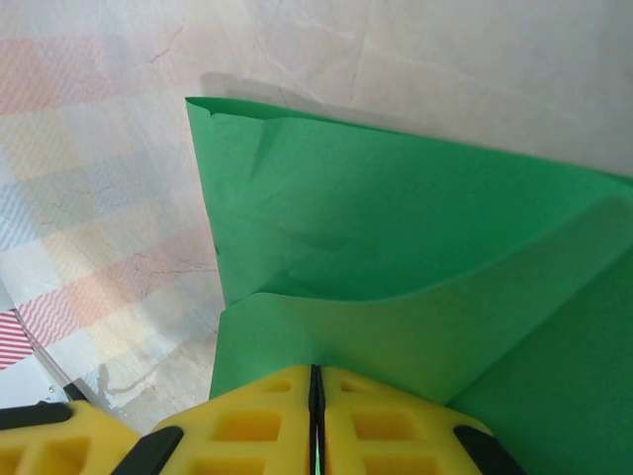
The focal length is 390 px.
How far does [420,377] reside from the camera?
7.1 centimetres

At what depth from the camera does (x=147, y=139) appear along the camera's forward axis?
103mm

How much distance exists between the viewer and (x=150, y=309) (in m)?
0.157

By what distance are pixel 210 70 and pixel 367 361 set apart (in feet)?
0.216

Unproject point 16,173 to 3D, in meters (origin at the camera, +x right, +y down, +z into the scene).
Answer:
(-0.166, -0.037, 0.216)

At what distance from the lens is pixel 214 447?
5.8 centimetres

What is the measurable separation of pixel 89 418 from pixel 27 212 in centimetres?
19.6

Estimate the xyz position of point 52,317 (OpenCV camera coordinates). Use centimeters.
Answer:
(-22.6, 6.8, 33.5)

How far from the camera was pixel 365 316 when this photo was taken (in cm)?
7.3

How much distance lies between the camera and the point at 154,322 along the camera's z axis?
160 mm

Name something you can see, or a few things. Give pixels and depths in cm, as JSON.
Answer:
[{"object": "paper", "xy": [396, 228], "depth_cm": 6.2}]

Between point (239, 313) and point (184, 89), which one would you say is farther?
point (239, 313)

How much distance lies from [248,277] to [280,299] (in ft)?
0.035

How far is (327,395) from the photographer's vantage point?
0.074 meters

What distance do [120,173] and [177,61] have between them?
56 millimetres

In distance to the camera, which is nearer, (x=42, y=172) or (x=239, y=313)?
(x=239, y=313)

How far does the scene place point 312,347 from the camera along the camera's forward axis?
8.9cm

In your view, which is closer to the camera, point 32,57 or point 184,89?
point 184,89
